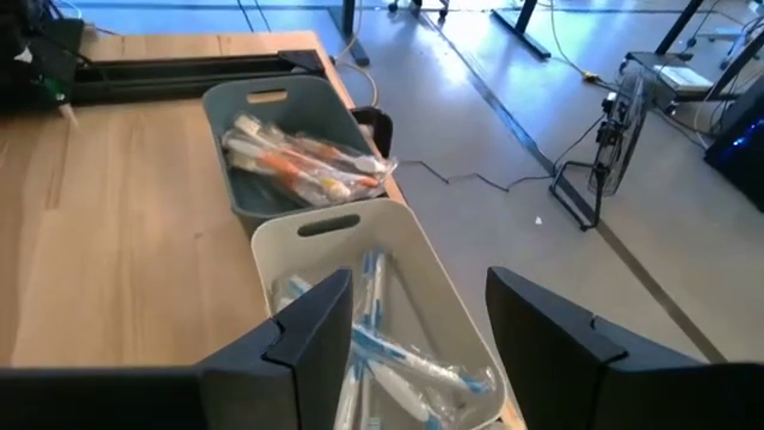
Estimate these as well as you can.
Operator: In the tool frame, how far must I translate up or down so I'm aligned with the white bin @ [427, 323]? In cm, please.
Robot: down: 15.4
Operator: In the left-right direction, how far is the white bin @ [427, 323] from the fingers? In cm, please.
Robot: right: 2.3
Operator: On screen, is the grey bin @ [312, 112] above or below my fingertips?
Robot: above
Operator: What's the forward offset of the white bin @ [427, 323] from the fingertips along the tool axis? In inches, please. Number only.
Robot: 7.5
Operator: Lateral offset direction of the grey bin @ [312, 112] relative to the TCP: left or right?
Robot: left
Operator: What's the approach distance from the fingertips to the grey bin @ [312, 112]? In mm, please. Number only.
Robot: 386
